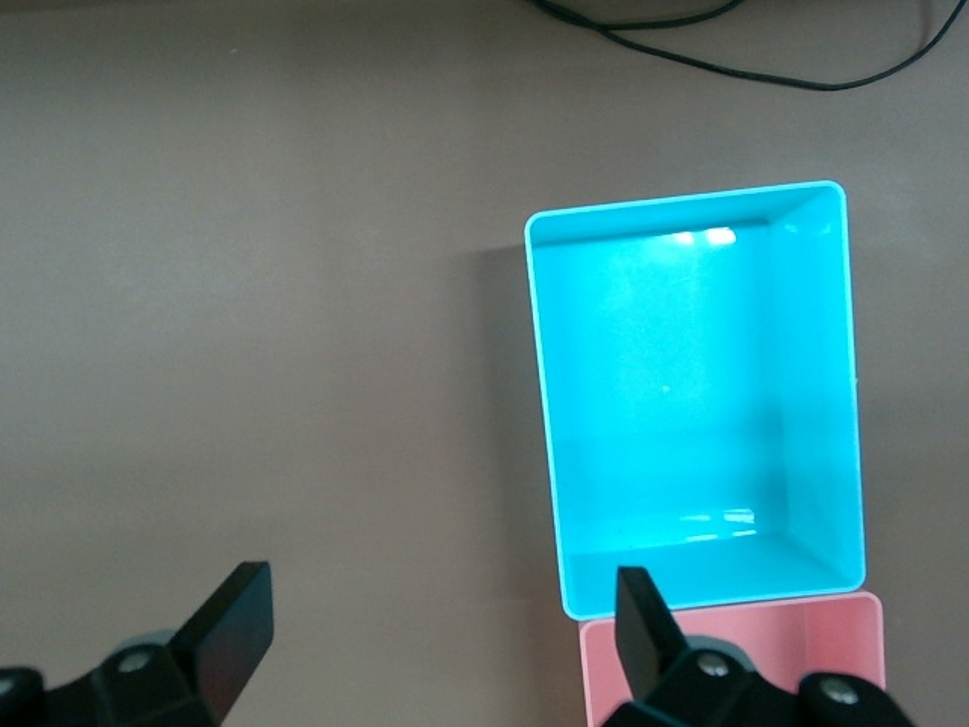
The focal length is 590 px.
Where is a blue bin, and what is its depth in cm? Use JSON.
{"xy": [691, 314], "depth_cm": 53.4}
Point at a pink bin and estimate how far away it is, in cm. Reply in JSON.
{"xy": [795, 636], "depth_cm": 55.8}
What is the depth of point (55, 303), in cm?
54.5
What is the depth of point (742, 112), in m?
0.525
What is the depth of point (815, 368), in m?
0.462
